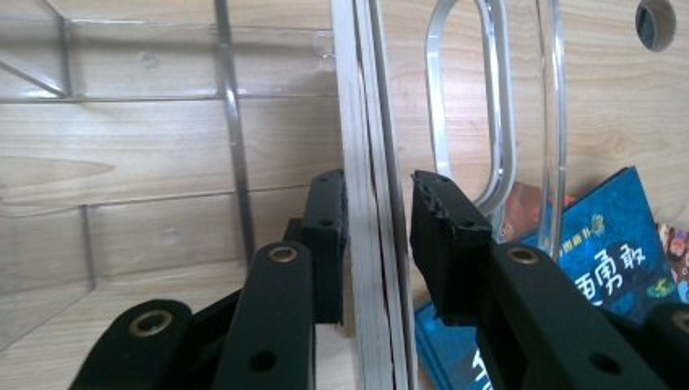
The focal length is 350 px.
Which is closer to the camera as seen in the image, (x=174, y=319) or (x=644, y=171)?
(x=174, y=319)

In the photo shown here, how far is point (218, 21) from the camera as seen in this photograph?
0.21 metres

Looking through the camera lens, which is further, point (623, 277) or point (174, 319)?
point (623, 277)

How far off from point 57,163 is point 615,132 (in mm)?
402

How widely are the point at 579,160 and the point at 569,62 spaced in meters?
0.08

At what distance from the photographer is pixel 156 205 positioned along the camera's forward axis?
7.86 inches

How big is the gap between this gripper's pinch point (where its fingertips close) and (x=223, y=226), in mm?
128

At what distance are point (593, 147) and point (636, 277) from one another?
107mm

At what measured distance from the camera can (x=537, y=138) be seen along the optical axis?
10.78 inches

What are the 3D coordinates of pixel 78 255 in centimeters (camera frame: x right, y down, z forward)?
(-14.3, 3.4, 18.9)

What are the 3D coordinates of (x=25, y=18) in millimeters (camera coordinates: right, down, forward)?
(-163, -90, 180)

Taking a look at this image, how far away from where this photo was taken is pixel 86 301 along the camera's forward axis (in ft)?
0.63

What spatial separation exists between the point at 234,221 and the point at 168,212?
0.04 m

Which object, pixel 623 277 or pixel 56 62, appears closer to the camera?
pixel 56 62

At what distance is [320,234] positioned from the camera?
0.261 feet

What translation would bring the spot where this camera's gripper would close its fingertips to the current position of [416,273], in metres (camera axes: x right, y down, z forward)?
(0.041, 0.049, 0.134)

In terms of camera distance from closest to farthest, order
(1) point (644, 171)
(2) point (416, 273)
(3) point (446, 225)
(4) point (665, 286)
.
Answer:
1. (3) point (446, 225)
2. (2) point (416, 273)
3. (4) point (665, 286)
4. (1) point (644, 171)

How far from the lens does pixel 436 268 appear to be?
0.287ft

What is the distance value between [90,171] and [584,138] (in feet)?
1.16

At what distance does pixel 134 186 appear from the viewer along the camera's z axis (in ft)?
0.64

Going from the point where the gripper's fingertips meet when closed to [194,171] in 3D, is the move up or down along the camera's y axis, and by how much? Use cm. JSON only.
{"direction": "up", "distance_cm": 2.0}

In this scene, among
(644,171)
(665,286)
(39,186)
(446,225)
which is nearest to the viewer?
(446,225)

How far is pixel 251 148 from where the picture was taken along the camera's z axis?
0.702ft

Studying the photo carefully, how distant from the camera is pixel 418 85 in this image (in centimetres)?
24.3

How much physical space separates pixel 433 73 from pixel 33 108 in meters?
0.20

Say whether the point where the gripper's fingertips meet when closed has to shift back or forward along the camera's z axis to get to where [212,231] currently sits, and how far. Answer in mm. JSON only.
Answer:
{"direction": "forward", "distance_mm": 96}

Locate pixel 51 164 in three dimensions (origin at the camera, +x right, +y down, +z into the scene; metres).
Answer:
(-0.155, -0.016, 0.185)
